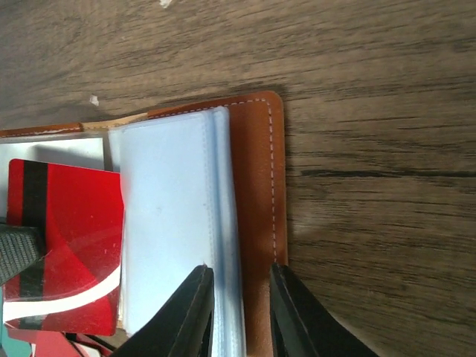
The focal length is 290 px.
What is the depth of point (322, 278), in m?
0.09
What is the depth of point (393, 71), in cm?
8.0
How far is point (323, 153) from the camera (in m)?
0.09
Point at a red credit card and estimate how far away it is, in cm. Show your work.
Position in the image: (67, 293)
Edge pixels: (58, 330), (67, 166)
Apparent size = √((67 − 58)² + (330 − 166)²) = 164 px
True size ≈ 8.1 cm
Distance = focal length × true size / apparent size = 290 × 8.1 / 164 = 14.3 cm
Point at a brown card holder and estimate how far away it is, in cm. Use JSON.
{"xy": [256, 119], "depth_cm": 9.8}
